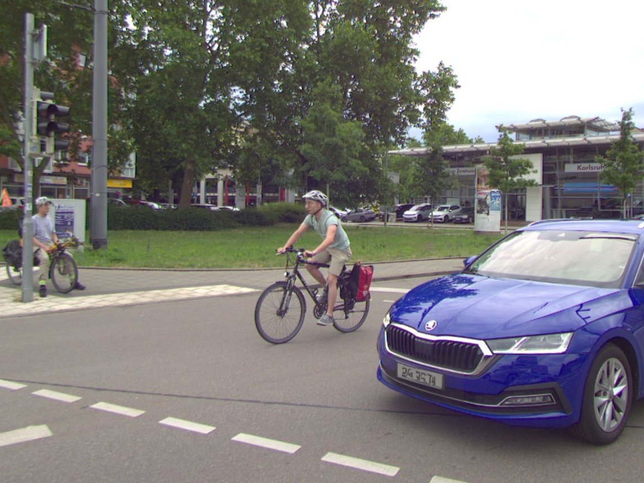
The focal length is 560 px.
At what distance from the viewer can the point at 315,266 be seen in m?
7.09

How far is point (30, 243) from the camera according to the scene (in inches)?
357

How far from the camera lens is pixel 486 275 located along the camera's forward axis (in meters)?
4.74

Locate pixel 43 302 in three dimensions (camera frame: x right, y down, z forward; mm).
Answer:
(-4492, 945, 9108)

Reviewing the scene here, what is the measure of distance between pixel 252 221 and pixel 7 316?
26.8 metres

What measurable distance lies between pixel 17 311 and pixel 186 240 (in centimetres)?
1440

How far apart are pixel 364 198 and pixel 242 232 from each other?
12.1m

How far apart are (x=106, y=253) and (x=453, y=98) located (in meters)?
24.4

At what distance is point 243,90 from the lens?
28.2 metres

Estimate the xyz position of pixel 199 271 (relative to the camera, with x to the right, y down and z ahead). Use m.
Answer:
(-2.74, 0.63, 12.53)

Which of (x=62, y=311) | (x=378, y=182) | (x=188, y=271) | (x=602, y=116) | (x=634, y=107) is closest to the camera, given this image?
(x=62, y=311)

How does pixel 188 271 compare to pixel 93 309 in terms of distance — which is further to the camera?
pixel 188 271

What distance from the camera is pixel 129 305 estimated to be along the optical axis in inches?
363

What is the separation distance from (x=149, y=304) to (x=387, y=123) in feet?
85.4

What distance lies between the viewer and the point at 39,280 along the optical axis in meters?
9.64

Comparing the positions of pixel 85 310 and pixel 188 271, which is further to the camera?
pixel 188 271

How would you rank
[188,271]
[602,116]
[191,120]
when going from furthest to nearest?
[602,116], [191,120], [188,271]

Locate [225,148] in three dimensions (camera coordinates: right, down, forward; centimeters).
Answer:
(-599, -558, 3451)

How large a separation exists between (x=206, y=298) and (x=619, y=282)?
23.5ft

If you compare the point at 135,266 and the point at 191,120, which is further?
the point at 191,120

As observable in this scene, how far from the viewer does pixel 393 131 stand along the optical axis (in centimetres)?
3299

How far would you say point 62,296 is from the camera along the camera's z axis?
31.5 ft

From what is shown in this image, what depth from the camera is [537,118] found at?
2400 inches
